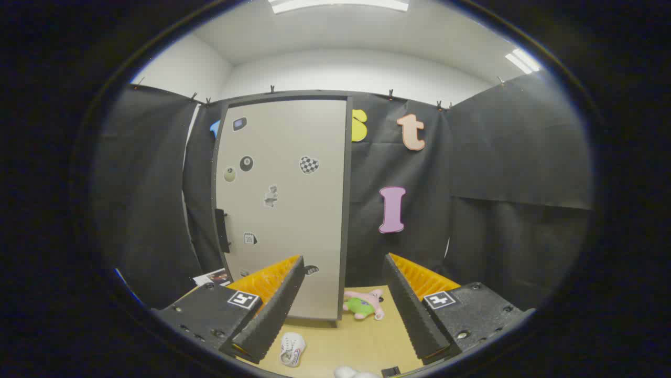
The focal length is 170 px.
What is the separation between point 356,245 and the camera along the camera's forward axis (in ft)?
3.895

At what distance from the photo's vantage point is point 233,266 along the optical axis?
0.411 meters

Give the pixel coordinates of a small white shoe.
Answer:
(292, 349)

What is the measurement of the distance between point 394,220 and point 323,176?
0.873 meters

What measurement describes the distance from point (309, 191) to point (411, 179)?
0.904 meters

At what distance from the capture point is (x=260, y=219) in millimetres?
412

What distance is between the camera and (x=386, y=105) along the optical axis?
1.135m

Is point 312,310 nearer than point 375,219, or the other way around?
point 312,310

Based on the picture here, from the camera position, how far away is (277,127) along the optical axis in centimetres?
40.1

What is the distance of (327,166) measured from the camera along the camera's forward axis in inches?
16.65

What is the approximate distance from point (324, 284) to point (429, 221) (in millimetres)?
988

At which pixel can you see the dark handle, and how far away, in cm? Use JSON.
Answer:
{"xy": [222, 230], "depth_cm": 37.9}

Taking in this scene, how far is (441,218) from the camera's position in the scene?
3.684ft

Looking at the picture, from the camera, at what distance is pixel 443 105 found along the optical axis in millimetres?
1120

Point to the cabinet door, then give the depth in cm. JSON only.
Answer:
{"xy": [283, 205], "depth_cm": 41.6}

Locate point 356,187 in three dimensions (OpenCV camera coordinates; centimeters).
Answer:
(10.9, -3.1, 117.2)

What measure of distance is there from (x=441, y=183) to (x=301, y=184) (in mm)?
1129

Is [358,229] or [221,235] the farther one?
[358,229]

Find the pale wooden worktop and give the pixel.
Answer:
[346, 341]

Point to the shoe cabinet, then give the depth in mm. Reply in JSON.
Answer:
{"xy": [343, 157], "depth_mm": 426}

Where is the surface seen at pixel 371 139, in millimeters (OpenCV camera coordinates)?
(223, -430, 1150)
